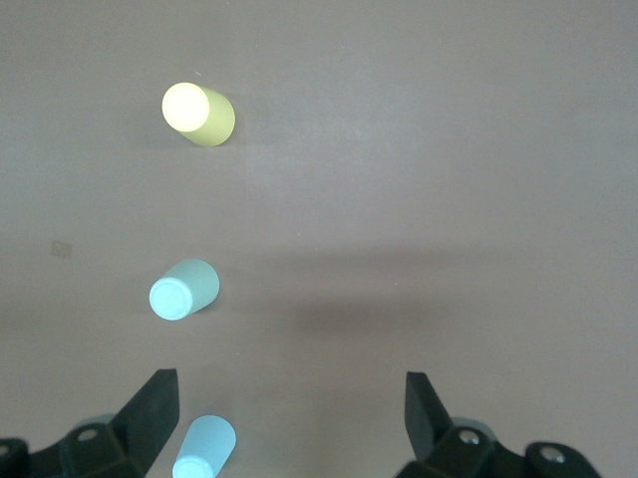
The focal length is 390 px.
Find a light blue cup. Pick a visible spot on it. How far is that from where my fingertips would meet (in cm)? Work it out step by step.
Where the fingertips would meet: pixel (296, 380), depth ≈ 16.4 cm
Light blue cup: pixel (189, 286), depth ≈ 48.8 cm
Forward = object depth − fingertip depth = 48.8 − 16.4 = 32.4 cm
Right of the fingertips ≈ -15.6 cm
Down from the fingertips ≈ -0.2 cm
Total distance = √(forward² + right² + down²) = √(32.4² + (-15.6)² + (-0.2)²) = 36.0 cm
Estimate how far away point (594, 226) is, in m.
0.529
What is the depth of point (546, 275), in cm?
54.1
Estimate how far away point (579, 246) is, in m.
0.533
